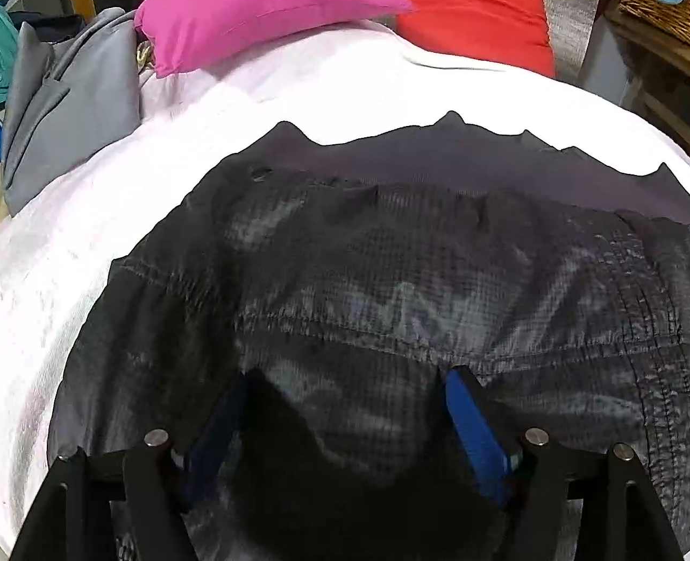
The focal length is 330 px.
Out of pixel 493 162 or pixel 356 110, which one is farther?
pixel 356 110

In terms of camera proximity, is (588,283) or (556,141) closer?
(588,283)

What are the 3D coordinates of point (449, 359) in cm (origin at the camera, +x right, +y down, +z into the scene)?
(3.6, 2.8, 10.9)

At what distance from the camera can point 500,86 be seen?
1.377 feet

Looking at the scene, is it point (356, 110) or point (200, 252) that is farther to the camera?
point (356, 110)

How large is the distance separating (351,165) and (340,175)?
0.052 feet

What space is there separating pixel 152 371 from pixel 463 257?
0.433 feet

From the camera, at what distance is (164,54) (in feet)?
0.930

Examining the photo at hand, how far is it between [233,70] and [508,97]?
0.415 m

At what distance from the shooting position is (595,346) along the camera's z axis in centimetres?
9.7

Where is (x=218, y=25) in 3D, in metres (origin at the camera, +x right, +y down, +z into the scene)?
(-0.154, -0.311, 0.291)

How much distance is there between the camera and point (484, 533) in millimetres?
71

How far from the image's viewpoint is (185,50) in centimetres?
29.0

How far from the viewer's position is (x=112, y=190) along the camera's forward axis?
268mm

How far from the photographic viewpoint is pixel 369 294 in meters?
0.123

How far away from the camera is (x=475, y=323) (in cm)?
11.3

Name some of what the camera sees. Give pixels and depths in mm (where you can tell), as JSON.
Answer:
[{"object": "red pillow", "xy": [472, 6]}, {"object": "pink pillow", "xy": [257, 1]}, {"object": "white bedsheet", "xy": [47, 292]}, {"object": "dark grey quilted jacket", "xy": [424, 281], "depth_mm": 122}]

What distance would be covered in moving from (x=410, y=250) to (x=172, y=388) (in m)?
0.108
